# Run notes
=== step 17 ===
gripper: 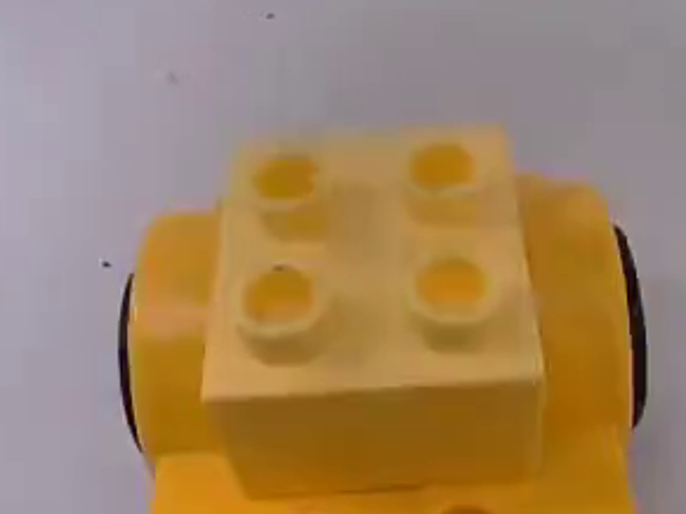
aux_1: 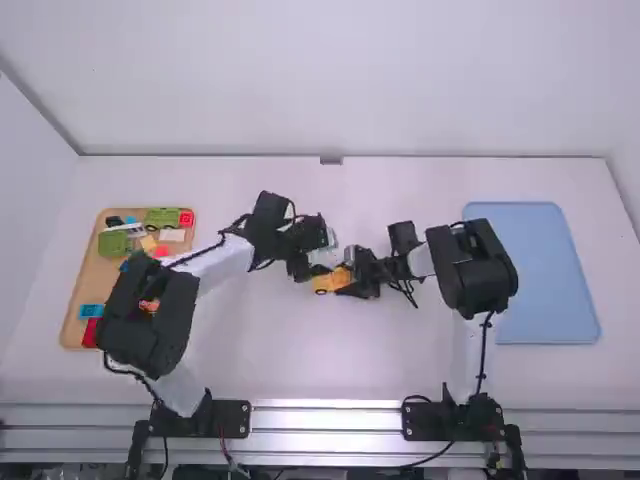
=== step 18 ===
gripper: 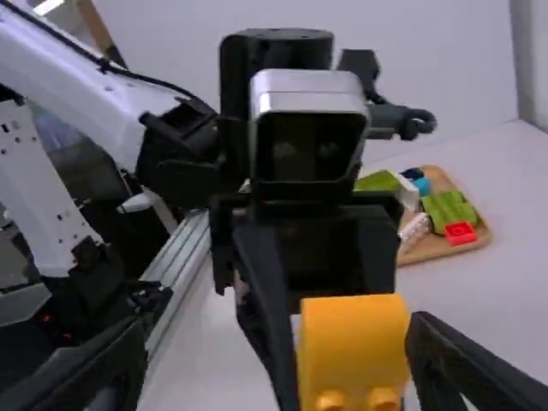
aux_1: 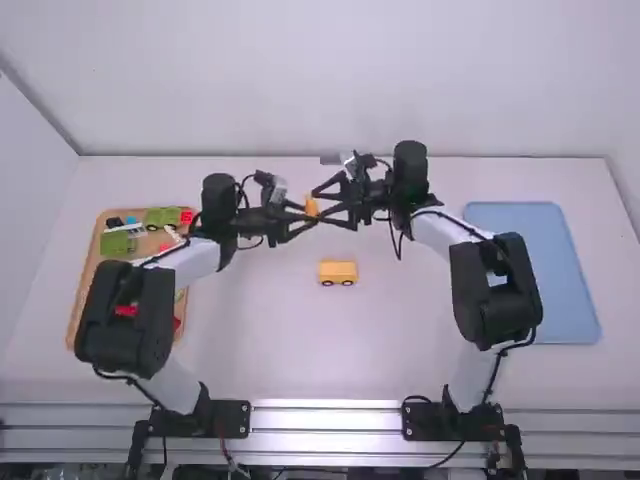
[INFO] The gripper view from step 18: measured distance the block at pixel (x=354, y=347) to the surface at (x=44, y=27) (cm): 31.8
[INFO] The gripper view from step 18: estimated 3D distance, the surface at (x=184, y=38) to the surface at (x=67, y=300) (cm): 55.9
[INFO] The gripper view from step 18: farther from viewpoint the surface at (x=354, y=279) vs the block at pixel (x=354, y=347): surface at (x=354, y=279)
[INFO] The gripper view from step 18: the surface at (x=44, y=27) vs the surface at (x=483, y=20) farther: surface at (x=483, y=20)
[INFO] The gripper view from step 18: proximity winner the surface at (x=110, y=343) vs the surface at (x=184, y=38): surface at (x=110, y=343)
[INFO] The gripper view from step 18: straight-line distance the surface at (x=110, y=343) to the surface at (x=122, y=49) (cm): 81.7
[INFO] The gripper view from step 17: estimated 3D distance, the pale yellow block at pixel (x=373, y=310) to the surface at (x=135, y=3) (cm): 14.9
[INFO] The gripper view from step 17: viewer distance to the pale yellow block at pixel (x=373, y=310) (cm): 8.0
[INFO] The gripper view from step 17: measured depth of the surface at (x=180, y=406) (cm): 9.1
